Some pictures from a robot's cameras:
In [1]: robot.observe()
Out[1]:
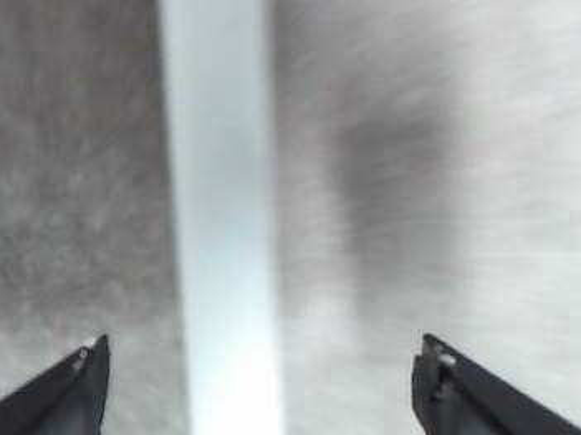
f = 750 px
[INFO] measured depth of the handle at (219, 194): 6 in.
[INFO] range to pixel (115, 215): 6 in.
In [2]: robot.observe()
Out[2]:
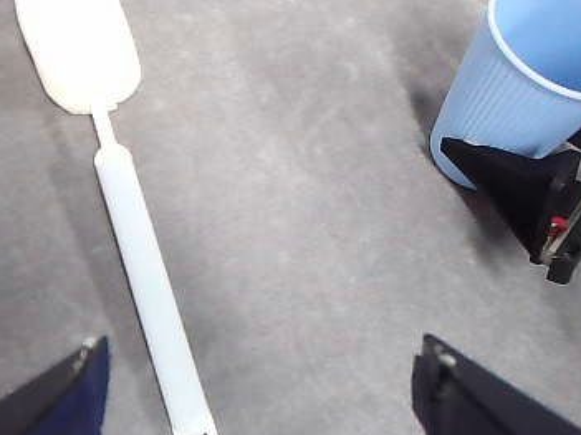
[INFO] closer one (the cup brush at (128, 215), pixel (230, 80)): The cup brush at (128, 215).
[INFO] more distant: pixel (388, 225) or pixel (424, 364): Pixel (388, 225).
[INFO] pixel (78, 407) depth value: 4 in.
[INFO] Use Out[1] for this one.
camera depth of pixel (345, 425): 7 in.
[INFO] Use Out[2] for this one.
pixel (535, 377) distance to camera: 16 in.
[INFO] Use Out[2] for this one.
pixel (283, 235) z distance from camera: 16 in.
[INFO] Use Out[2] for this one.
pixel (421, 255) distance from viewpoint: 17 in.
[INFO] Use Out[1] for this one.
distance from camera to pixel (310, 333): 7 in.
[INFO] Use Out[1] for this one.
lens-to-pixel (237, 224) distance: 6 in.
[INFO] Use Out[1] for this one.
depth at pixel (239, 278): 6 in.
